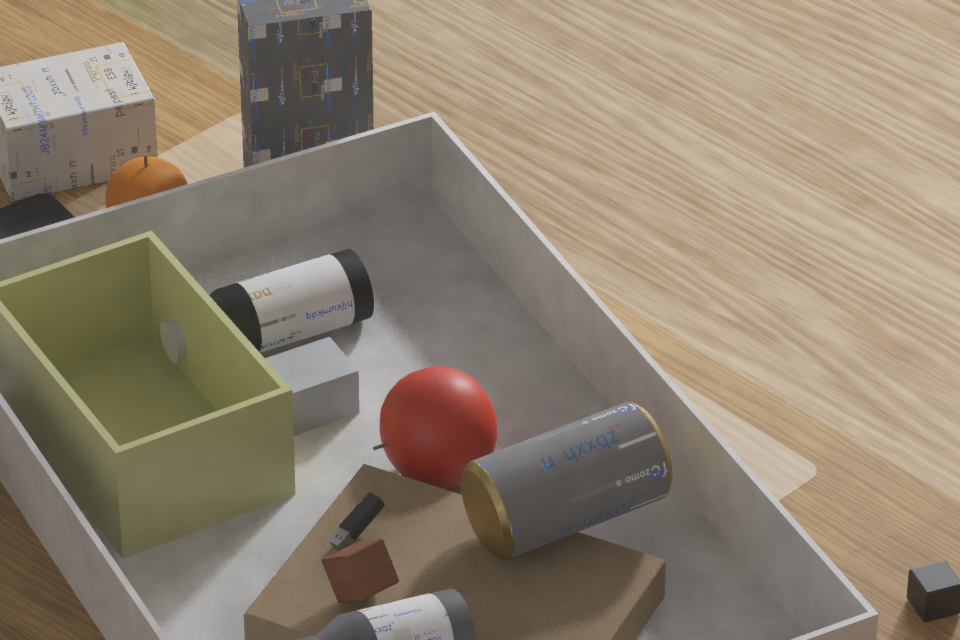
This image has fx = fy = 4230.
Query: I need the length of the bottle at (289, 303).
Result: My estimate is 0.10 m.
Query: need width of the bottle at (289, 303)
Result: roughly 0.05 m
Query: Estimate how far from the lens the box at (72, 120) is.
Result: 3.02 m, roughly.
Query: What's the depth to the block at (318, 383)?
Result: It's roughly 2.82 m from the lens.
